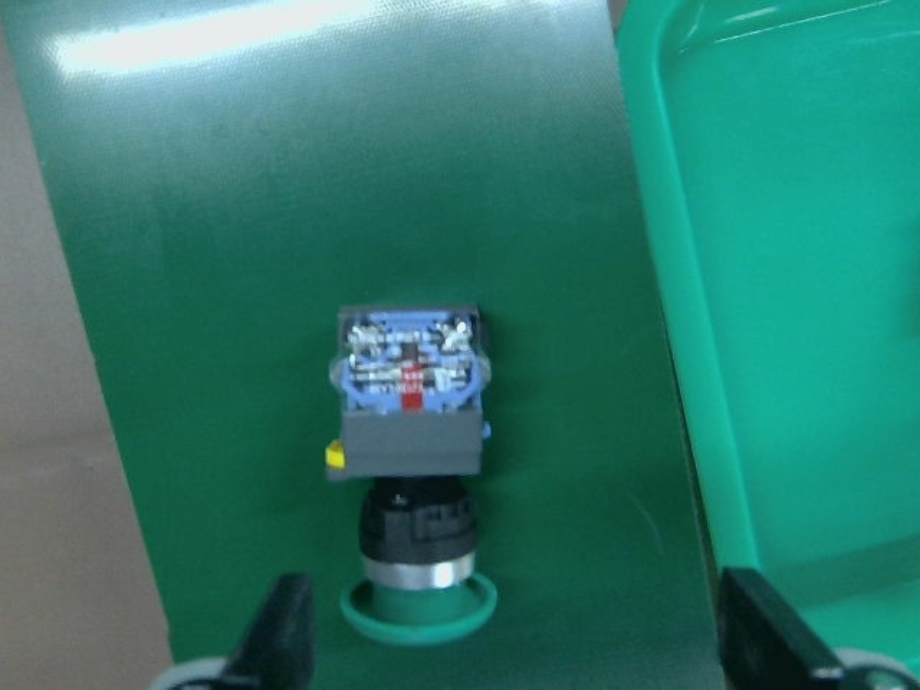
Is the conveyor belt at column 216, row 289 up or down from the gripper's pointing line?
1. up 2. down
1
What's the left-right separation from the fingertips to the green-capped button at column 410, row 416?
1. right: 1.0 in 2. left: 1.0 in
2
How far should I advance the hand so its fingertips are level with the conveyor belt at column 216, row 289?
0.6 in
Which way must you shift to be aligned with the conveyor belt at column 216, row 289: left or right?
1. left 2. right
1
